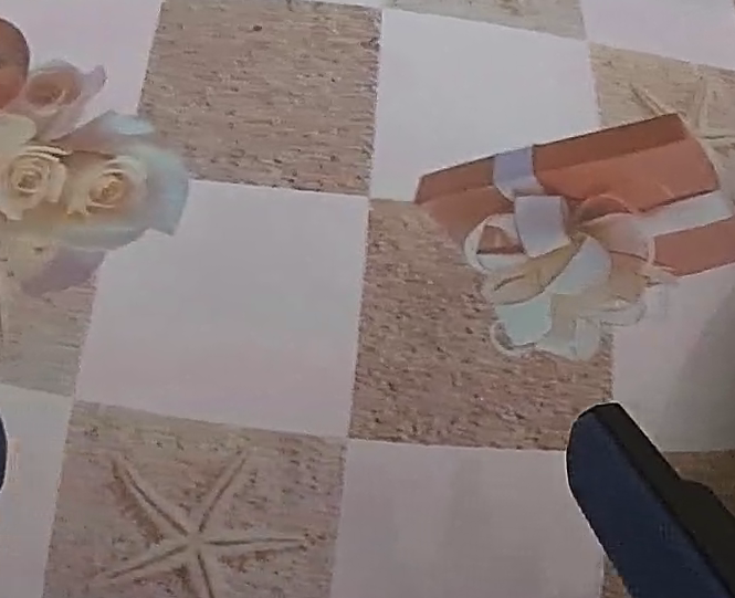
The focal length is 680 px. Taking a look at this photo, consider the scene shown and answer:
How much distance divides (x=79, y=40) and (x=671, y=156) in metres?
0.18

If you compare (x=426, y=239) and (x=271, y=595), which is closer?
(x=271, y=595)

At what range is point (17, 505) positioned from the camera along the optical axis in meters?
0.14

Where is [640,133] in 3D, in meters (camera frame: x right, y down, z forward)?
(0.083, -0.047, 0.188)

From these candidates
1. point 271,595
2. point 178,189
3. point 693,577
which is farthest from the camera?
point 178,189

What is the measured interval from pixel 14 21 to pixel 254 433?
0.483ft

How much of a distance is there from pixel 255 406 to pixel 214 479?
0.065 ft

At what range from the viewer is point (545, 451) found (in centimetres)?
16.1

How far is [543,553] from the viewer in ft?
0.50

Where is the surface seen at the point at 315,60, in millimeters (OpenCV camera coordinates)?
(-14, -67, 184)

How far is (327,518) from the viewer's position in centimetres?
15.1

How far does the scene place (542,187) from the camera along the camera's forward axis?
0.588 feet

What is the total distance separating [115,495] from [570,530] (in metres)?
0.11

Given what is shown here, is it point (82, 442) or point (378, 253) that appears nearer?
point (82, 442)

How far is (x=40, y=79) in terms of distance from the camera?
0.18 m

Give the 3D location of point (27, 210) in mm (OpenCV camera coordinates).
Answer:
(-91, -22, 165)

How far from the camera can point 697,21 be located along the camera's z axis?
20.4 cm

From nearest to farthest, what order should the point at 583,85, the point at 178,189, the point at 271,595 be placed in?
the point at 271,595 < the point at 178,189 < the point at 583,85

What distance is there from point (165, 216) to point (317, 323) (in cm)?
4.8

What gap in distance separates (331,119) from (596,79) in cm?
8.3

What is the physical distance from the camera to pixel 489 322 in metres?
0.17

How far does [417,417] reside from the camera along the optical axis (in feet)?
0.53

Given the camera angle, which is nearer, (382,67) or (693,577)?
(693,577)
